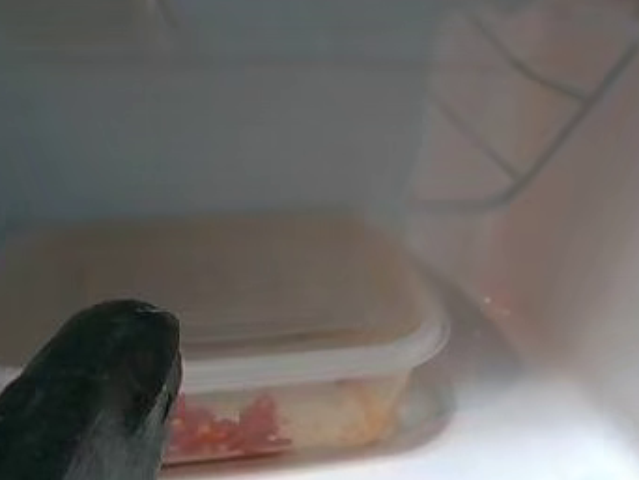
Input: Guess how far the spot at <574, 142> is from the lens.
[a] 339 mm
[b] 498 mm
[c] 732 mm
[d] 231 mm
Output: [a]
Input: The spot at <118, 374> — depth?
[a] 81 mm
[b] 56 mm
[c] 38 mm
[d] 118 mm
Output: [a]
Input: how far between the spot at <355, 389> and the spot at <471, 254>
[a] 150 mm
[b] 211 mm
Output: [a]
Input: What distance is the spot at <471, 254> from the camera at?
[a] 613 mm
[b] 407 mm
Output: [b]
